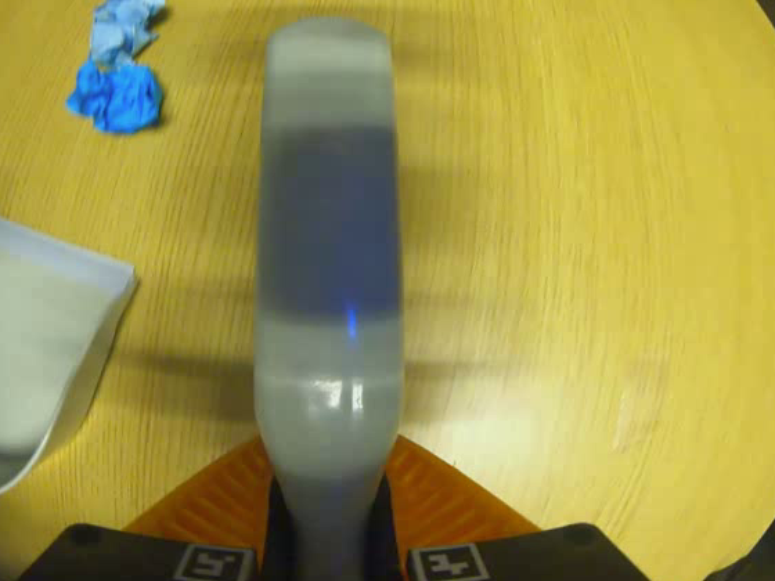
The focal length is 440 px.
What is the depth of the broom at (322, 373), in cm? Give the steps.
Actual span ≈ 3.7 cm
Edge pixels: (255, 373), (403, 373)
Span in the image = 403 - 255 = 148 px
Distance = focal length × actual span / span in the image = 440 × 3.7 / 148 = 11.0 cm
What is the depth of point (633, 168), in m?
0.191
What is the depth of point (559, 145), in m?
0.195
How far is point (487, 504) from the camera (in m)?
0.088
